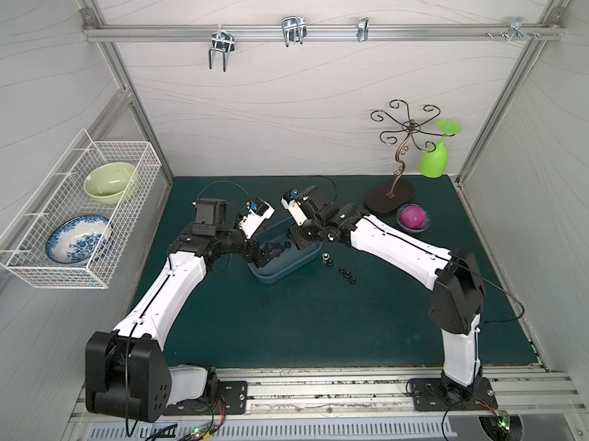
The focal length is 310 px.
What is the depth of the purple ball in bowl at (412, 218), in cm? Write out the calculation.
Edge pixels: (400, 205), (425, 230)
Actual size ≈ 11.8 cm
Size in the image = √((425 - 400)² + (230 - 205)²) = 35 px
Distance from the camera = focal length · actual size / size in the image = 310 · 11.8 / 35 = 104.5 cm
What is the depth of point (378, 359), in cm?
82.6
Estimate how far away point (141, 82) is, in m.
0.95
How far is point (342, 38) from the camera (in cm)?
80.1
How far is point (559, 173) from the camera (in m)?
0.81
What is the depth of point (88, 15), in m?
0.77
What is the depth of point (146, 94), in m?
0.99
